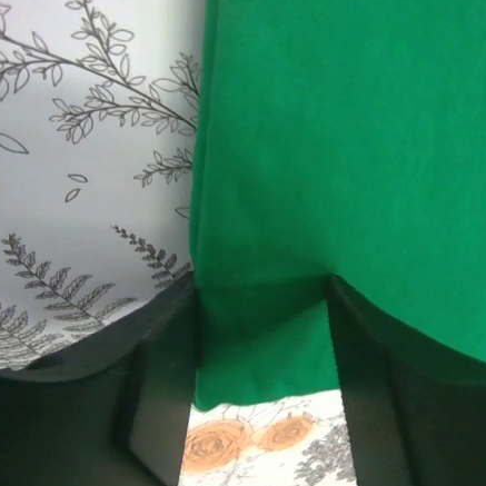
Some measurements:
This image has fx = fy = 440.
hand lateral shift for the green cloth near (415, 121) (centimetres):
5 to the right
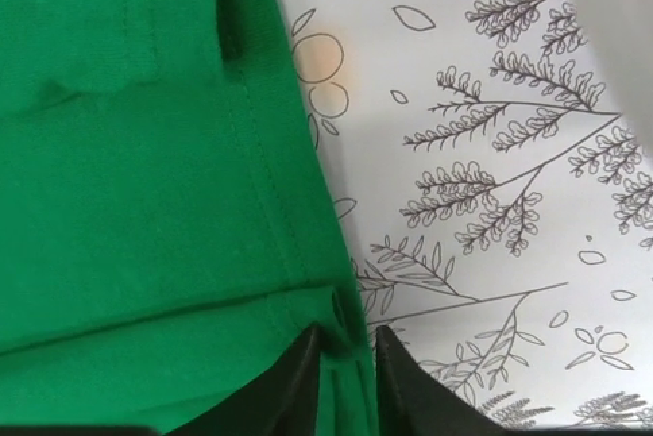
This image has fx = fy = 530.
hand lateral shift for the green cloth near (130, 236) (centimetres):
6 to the left
